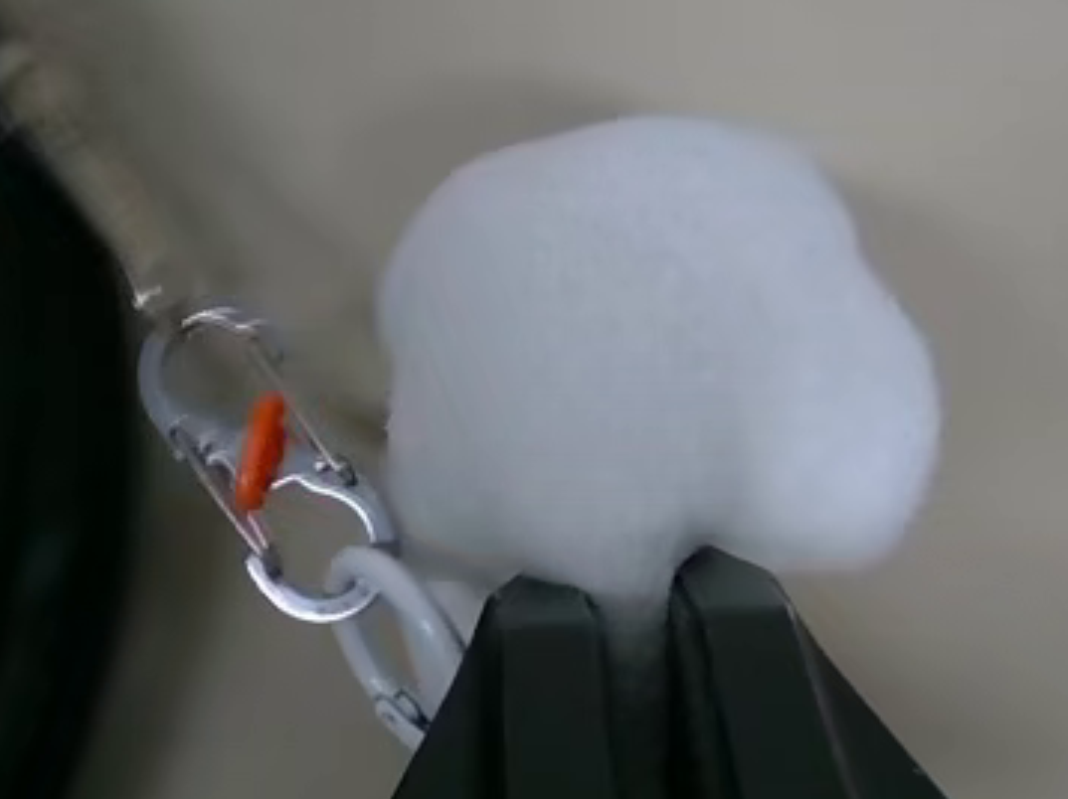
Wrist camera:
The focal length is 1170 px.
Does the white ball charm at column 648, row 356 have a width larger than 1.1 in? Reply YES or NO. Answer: YES
